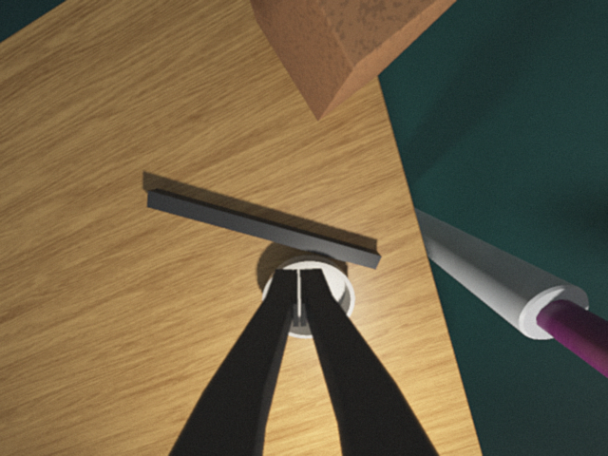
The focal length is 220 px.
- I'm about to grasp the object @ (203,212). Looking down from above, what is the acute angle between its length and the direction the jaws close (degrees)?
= 18
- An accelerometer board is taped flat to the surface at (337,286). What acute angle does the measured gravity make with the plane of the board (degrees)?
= 90
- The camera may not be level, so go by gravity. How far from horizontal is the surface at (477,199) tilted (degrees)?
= 0
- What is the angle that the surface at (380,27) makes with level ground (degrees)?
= 0
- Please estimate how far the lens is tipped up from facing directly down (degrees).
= 20
